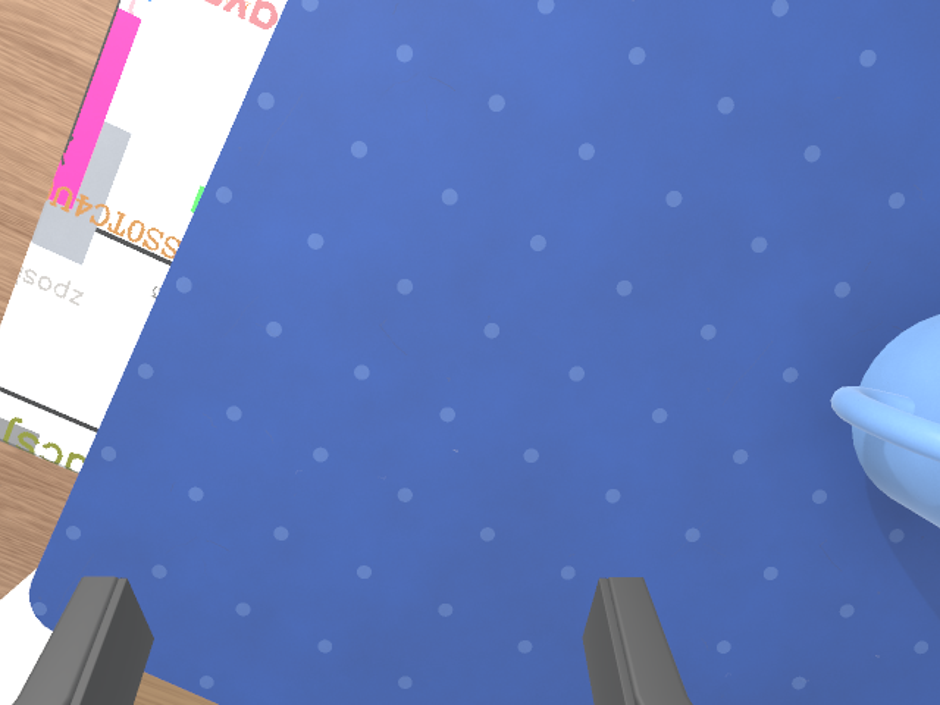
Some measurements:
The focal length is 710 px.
Question: In 3D, how far are the fingertips from pixel (667, 247) in cm? Just the number.
Answer: 18.5

Question: how far from pixel (796, 62) are the gripper tips right now
Answer in cm. Just the number.
Answer: 23.7

